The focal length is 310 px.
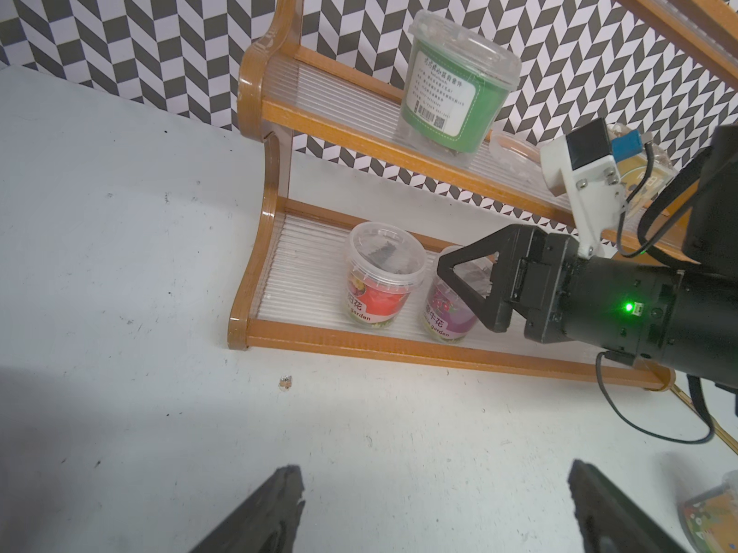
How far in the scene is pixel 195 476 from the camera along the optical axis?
0.20 meters

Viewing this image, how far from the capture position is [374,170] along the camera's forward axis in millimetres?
543

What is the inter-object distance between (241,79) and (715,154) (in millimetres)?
240

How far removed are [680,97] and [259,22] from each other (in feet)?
2.23

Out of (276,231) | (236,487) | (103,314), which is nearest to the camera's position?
(236,487)

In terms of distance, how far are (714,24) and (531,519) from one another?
0.36 meters

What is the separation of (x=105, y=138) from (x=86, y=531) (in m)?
0.38

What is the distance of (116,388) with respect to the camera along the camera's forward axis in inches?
8.87

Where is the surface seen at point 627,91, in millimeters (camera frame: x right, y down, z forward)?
(440, -298, 479)

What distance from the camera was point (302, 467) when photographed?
8.28 inches

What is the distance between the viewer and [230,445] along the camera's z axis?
21.2cm

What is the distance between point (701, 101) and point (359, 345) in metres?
0.73

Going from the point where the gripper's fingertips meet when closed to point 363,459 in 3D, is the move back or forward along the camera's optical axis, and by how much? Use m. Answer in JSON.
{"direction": "forward", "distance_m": 0.131}

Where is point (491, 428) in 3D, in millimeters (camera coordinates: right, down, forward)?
(112, 130, 260)

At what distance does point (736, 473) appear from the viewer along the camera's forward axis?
219 mm

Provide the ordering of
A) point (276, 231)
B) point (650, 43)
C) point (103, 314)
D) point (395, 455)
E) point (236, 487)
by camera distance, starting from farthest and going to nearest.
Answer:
point (650, 43), point (276, 231), point (103, 314), point (395, 455), point (236, 487)

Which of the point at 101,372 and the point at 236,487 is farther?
the point at 101,372

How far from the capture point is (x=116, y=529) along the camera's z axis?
6.92 inches

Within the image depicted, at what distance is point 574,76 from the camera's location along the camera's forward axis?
0.47m

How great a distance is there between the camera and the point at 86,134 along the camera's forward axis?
0.41 m

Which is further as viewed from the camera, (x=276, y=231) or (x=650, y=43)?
(x=650, y=43)

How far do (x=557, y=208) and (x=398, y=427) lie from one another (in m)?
0.21

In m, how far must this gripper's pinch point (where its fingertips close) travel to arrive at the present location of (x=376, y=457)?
0.15

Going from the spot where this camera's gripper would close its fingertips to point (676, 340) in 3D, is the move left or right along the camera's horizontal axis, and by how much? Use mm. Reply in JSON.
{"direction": "right", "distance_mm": 150}

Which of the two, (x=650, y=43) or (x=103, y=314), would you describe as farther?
(x=650, y=43)

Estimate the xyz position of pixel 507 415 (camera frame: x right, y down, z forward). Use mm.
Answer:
(133, 125, 272)

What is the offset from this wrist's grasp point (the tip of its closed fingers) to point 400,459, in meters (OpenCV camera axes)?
(0.008, 0.073, 0.135)
